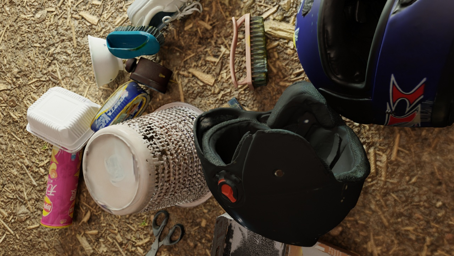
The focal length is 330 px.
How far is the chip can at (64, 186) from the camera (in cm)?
79.3
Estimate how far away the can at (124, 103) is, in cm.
72.9
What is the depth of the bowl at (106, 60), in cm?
74.9
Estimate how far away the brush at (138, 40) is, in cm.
67.6
